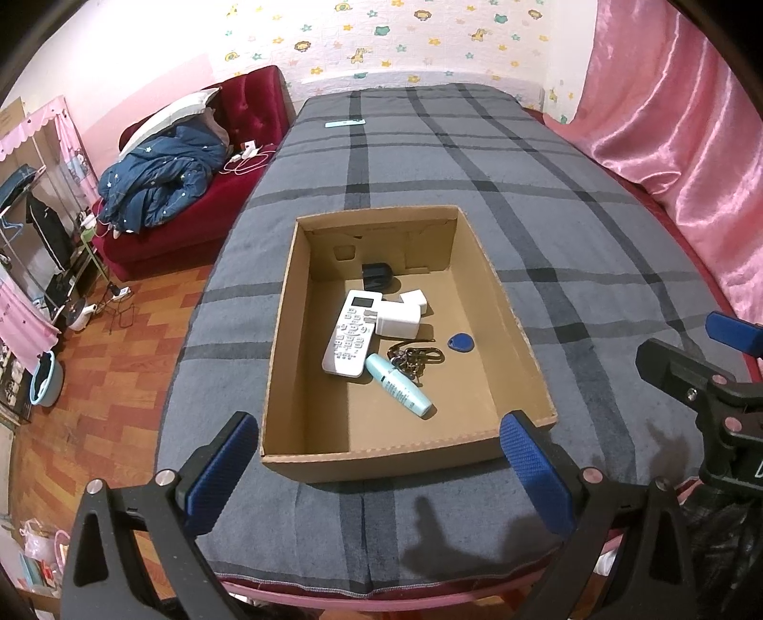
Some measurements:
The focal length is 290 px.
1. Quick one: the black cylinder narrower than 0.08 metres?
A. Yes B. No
A. Yes
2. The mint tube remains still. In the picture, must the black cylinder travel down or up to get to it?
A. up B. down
B. down
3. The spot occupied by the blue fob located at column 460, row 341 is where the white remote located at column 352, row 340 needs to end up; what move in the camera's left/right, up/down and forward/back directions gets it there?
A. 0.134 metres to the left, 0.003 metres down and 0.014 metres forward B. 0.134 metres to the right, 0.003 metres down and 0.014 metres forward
B. 0.134 metres to the right, 0.003 metres down and 0.014 metres forward
